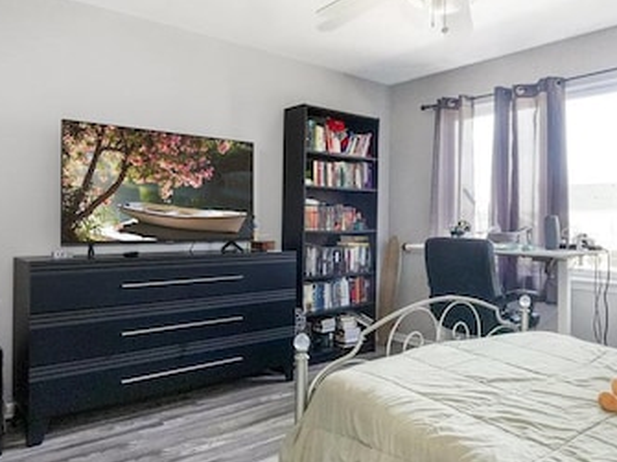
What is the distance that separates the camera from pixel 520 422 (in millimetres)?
1213

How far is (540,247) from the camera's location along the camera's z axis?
3.29 metres

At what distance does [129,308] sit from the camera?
113 inches

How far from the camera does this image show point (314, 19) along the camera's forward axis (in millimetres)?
3223

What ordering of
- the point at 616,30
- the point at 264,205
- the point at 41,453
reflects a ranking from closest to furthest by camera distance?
the point at 41,453
the point at 616,30
the point at 264,205

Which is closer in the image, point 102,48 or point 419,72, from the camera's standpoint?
point 102,48

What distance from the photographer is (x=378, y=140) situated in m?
4.40

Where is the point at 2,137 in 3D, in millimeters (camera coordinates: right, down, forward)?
(-1674, -528, 2959)

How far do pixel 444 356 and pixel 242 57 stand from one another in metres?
2.85

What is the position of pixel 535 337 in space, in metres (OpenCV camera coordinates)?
(0.91, 0.43, 1.98)

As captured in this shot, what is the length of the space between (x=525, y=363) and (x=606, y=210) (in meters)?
2.10

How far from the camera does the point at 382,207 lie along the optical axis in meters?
4.74

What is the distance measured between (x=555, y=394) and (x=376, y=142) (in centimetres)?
315

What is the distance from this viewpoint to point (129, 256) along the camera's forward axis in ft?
9.76

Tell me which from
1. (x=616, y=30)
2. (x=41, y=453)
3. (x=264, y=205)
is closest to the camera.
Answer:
(x=41, y=453)

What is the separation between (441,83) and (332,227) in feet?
5.23

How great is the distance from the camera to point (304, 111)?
3.82 metres

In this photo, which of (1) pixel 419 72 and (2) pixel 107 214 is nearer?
(2) pixel 107 214

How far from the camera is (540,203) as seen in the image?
11.3ft

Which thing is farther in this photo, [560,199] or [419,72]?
[419,72]

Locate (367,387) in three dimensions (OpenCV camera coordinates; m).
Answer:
(0.17, 0.44, 1.44)

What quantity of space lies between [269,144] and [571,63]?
229 centimetres

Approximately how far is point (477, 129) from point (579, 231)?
3.90 ft
